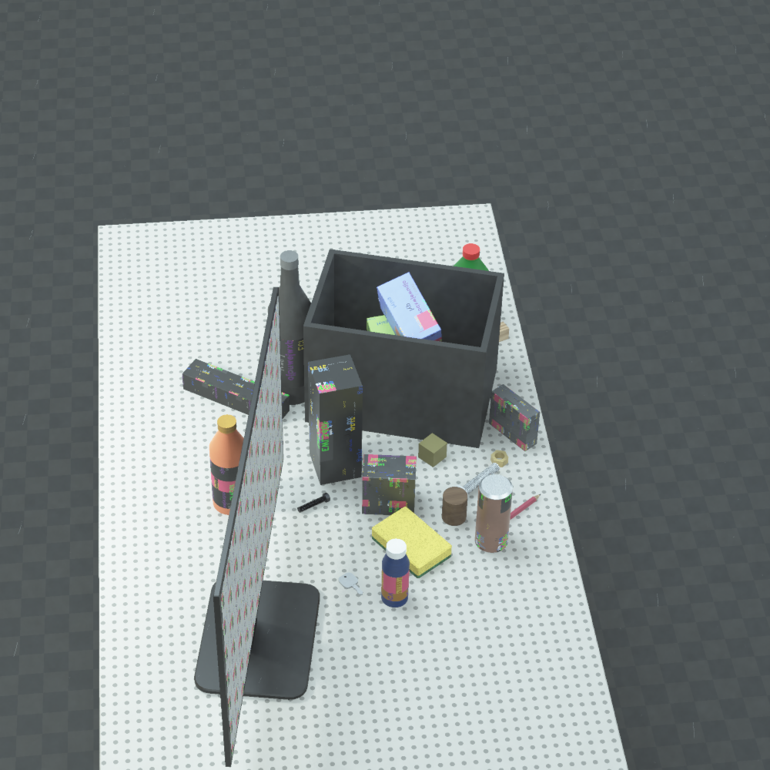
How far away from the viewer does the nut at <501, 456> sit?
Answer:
316 cm
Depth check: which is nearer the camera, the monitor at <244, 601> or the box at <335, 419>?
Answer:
The monitor
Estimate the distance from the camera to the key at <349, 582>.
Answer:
296 cm
